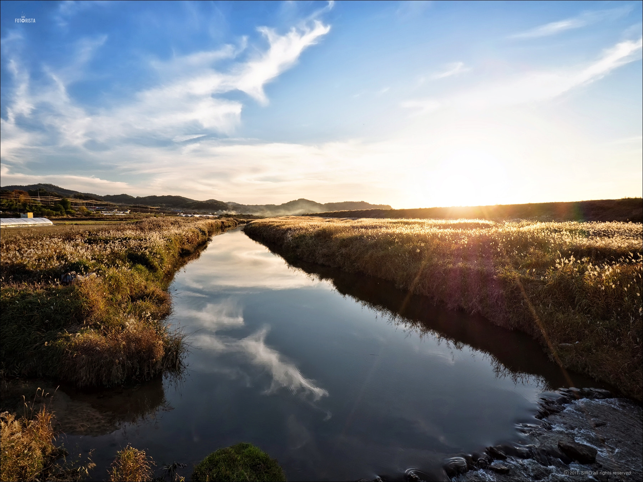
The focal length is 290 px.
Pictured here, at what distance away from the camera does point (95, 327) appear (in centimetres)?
759

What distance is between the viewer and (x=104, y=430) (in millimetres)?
5301

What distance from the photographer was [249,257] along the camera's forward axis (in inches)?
1009

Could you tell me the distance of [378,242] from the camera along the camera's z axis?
20203 millimetres

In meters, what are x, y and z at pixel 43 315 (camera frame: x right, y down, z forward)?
(-7.36, 1.97, 7.58)

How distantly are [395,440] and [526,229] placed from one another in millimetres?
17410

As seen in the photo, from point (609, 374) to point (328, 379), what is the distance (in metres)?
6.80

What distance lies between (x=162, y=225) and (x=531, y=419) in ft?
117

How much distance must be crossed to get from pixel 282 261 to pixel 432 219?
28.0 meters

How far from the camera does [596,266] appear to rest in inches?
370

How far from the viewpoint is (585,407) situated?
6.10 m

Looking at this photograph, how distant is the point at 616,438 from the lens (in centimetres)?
520

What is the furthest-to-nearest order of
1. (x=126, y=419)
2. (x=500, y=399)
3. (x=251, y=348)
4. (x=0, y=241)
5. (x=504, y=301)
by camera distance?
(x=0, y=241)
(x=504, y=301)
(x=251, y=348)
(x=500, y=399)
(x=126, y=419)

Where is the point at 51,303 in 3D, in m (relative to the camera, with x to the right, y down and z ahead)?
(-7.49, 1.74, 7.94)

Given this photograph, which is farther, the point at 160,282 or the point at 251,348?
the point at 160,282

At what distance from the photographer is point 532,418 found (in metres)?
5.92

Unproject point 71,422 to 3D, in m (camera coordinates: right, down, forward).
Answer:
(-4.69, 3.41, 5.38)

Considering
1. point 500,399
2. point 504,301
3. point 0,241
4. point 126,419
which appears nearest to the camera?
point 126,419

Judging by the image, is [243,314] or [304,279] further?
[304,279]

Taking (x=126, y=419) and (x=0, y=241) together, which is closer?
(x=126, y=419)

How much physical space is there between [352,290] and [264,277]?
5.98m

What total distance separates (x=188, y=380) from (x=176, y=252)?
1769 centimetres

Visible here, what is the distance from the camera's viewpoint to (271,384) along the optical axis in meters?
7.09
